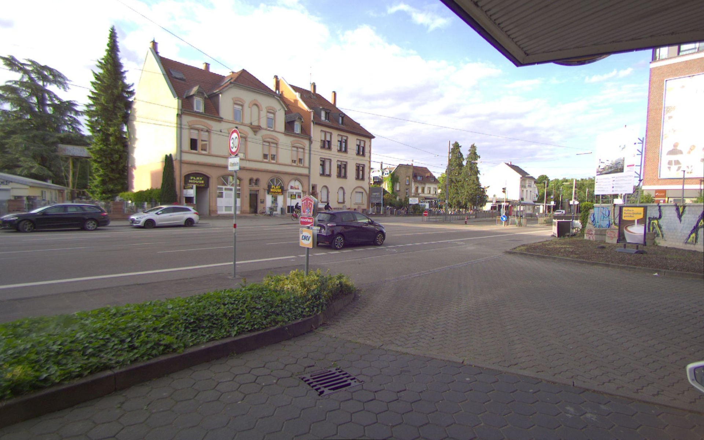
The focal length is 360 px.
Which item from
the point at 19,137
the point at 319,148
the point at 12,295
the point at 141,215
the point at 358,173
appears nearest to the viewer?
the point at 12,295

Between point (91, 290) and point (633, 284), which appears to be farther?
point (633, 284)

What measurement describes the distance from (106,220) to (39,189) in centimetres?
2390

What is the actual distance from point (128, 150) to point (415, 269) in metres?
41.2

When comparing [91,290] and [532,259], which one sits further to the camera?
[532,259]

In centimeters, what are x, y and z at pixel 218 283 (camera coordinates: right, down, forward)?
(-285, 123, 758)

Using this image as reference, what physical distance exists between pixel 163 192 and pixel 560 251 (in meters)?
30.7

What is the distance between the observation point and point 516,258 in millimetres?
12008

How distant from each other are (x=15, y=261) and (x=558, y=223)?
2600 cm

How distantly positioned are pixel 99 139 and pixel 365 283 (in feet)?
139

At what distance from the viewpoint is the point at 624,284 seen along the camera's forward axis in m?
7.46

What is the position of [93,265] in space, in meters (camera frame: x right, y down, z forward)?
(-6.80, 1.07, 9.39)

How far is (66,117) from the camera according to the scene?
226 feet

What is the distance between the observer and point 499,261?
451 inches

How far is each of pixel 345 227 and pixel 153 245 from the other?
7206 mm

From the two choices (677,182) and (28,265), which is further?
(677,182)

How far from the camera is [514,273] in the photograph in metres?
9.15

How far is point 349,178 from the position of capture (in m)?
50.7

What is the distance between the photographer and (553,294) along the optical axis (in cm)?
672

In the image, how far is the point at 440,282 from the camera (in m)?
8.16

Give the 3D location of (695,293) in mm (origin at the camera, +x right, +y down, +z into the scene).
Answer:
(6167, 1222, 6530)

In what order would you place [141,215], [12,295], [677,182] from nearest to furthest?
[12,295] < [141,215] < [677,182]

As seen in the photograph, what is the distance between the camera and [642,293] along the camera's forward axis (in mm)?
6713
